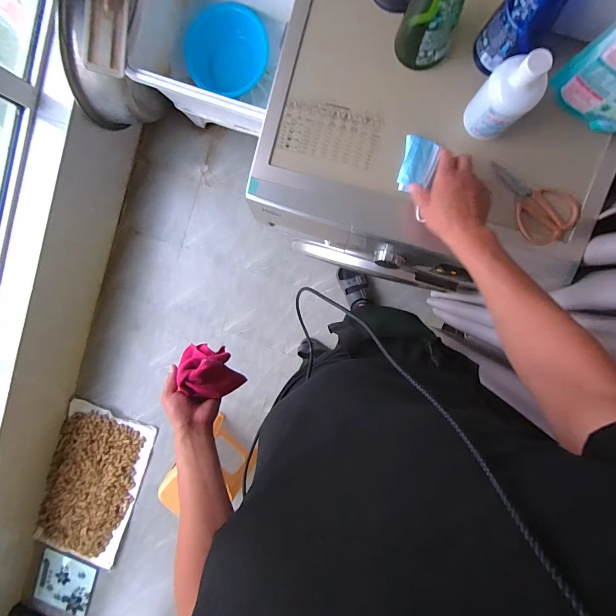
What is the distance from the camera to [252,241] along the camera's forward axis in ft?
4.633

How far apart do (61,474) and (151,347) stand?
767 mm

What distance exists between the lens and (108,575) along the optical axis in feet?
5.713

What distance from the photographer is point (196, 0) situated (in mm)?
1043

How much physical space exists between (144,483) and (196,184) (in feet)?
4.777

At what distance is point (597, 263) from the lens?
1.849 ft

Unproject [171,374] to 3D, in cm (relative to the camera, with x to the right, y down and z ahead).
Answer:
(-24.5, 11.7, 58.4)

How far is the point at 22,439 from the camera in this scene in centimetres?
135.1

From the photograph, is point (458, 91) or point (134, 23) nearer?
point (458, 91)

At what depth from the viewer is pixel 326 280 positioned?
1.398 m

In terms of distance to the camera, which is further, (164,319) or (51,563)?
(51,563)

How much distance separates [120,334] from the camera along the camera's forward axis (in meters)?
1.513

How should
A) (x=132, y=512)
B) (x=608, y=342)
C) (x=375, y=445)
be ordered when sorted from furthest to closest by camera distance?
(x=132, y=512)
(x=608, y=342)
(x=375, y=445)

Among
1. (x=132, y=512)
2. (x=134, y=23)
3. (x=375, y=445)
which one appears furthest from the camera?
(x=132, y=512)

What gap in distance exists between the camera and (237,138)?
1.366 metres

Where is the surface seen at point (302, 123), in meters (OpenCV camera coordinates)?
(-0.012, -0.332, 0.597)

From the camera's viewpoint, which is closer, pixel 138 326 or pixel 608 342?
pixel 608 342

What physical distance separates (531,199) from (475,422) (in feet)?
1.525

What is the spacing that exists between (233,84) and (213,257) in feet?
2.198

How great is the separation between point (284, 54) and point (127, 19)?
0.734m

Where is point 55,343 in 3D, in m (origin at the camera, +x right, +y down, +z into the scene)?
(-1.066, 0.146, 1.359)

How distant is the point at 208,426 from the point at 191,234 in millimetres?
1108

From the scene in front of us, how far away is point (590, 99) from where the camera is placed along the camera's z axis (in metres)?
0.521
